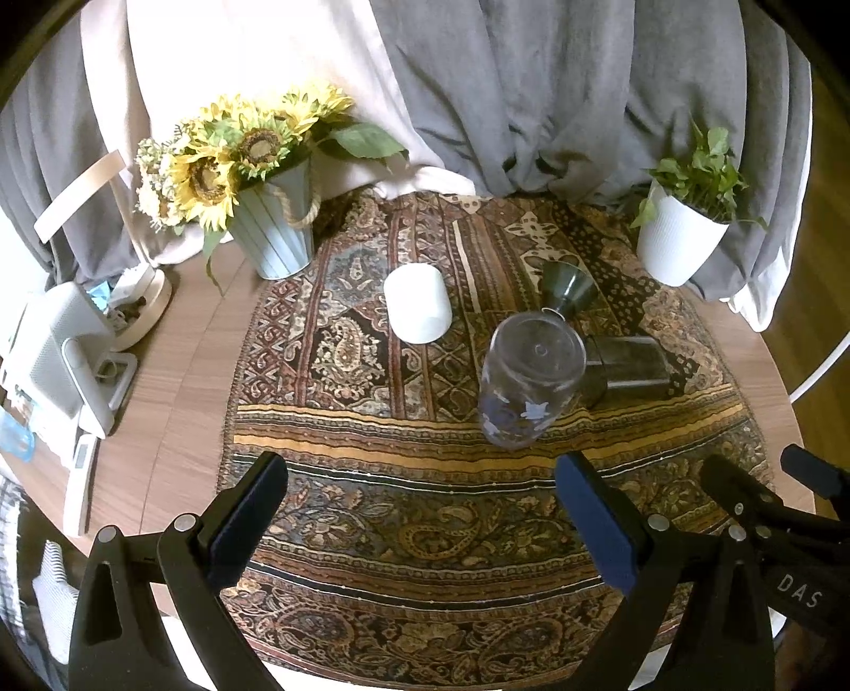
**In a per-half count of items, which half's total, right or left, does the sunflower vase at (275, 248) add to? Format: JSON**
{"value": "left"}

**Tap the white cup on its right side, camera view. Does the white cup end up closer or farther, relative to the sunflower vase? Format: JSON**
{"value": "closer"}

